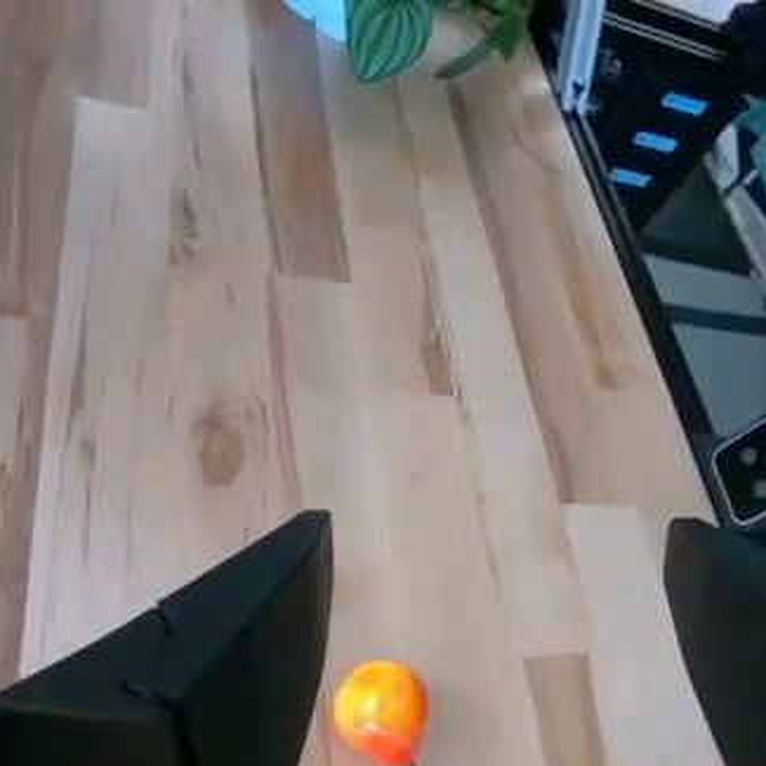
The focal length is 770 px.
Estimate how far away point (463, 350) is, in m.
0.39
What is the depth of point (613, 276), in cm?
48.0
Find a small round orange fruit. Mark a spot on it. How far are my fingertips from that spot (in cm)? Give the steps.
Where the fingertips would meet: pixel (504, 564), depth ≈ 11.0 cm
Small round orange fruit: pixel (385, 696), depth ≈ 25.3 cm
Forward = object depth − fingertip depth = 25.3 − 11.0 = 14.3 cm
Right of the fingertips ≈ -2.6 cm
Down from the fingertips ≈ 6.9 cm
Distance = √(forward² + right² + down²) = √(14.3² + (-2.6)² + 6.9²) = 16.1 cm
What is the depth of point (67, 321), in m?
0.31
